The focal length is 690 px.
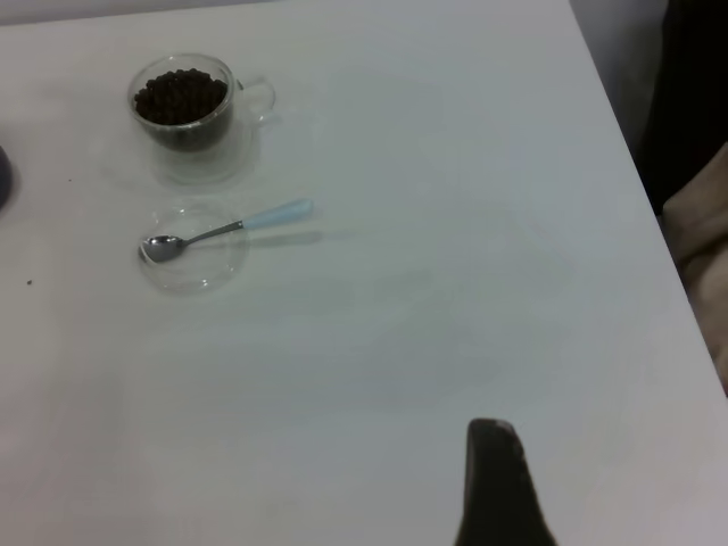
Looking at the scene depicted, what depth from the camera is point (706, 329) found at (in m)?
0.628

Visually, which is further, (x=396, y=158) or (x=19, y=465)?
(x=396, y=158)

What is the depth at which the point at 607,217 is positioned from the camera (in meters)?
0.578

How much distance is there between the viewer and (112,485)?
475 mm

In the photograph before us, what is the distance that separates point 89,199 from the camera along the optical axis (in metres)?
0.603

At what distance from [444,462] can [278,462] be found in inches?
4.49

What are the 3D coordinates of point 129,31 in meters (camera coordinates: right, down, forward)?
(-0.235, -0.255, 0.716)

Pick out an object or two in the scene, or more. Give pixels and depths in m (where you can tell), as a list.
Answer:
- clear coffee cup (187, 114)
- blue spoon (228, 228): 0.580 m
- cup lid (196, 248): 0.573 m

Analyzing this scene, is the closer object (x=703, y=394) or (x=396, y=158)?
(x=703, y=394)

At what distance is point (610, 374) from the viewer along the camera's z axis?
505 millimetres

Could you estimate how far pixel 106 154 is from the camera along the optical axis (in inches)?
24.80

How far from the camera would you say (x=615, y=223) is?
0.574m

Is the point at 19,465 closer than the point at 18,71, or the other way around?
the point at 19,465

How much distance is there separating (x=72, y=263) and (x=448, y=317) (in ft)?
1.011

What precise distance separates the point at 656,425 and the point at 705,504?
57 millimetres

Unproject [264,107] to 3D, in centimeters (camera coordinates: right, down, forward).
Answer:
(-8.9, -16.3, 65.5)

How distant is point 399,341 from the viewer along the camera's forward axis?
0.524 metres

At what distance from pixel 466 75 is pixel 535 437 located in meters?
0.359
